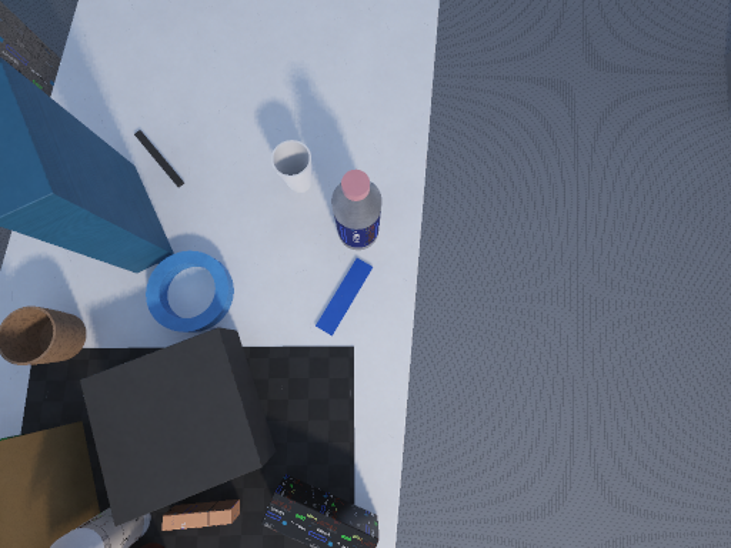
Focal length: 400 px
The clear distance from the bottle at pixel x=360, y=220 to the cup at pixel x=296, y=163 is 5.8 cm.
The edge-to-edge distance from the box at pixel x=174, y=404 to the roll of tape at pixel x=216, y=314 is 1.7 cm.
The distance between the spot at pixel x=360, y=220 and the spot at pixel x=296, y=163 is 17.8 cm.
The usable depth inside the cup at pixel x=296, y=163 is 7.4 cm.
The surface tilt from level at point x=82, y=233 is 90 degrees.
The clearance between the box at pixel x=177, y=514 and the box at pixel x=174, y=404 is 1.5 cm.
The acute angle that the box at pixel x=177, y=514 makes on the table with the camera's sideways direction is 5 degrees.
